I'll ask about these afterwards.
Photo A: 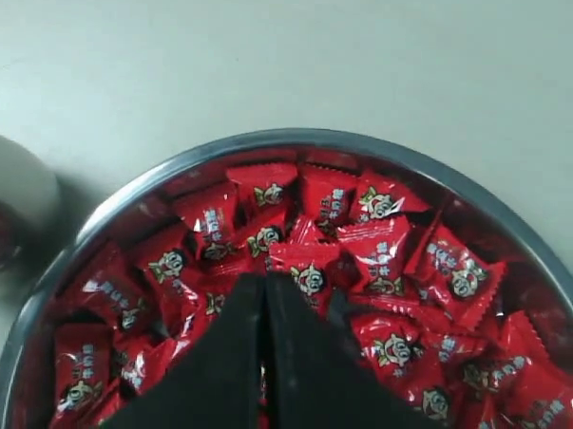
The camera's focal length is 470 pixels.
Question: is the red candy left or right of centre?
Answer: right

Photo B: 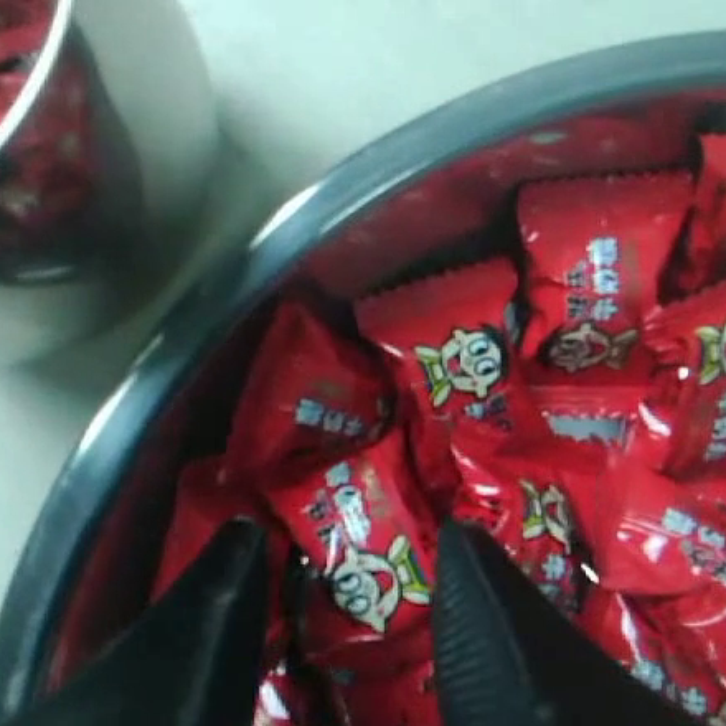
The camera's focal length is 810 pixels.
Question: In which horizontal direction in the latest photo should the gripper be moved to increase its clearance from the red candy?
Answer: left

